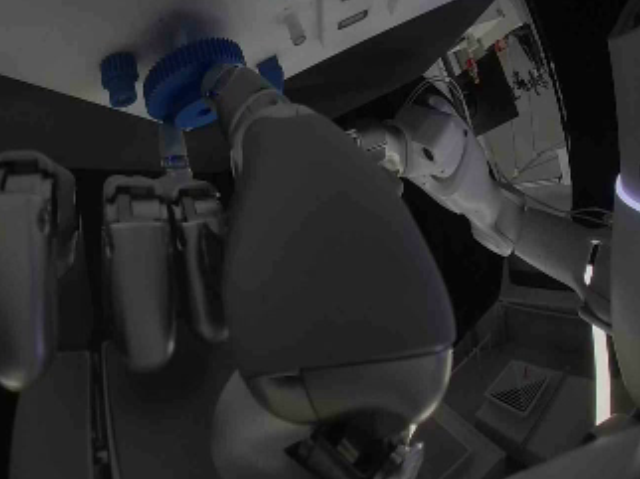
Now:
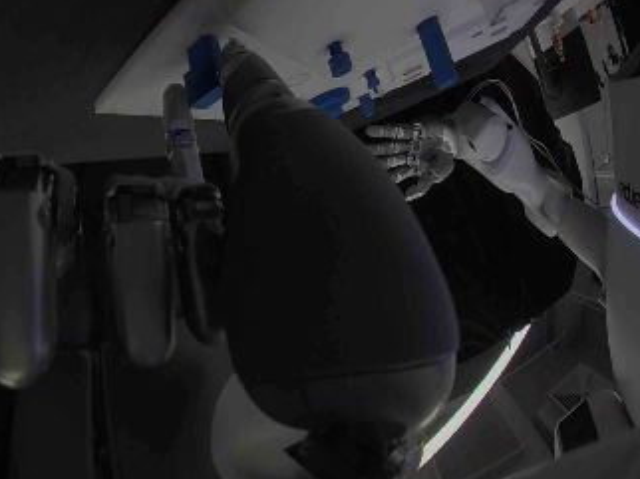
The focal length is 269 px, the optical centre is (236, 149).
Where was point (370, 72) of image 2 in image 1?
out of view
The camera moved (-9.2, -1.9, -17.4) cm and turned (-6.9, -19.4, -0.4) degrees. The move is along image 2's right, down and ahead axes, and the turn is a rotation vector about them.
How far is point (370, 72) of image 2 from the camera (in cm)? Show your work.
In image 1: out of view, so can't triangulate
Depth ≈ 26.2 cm
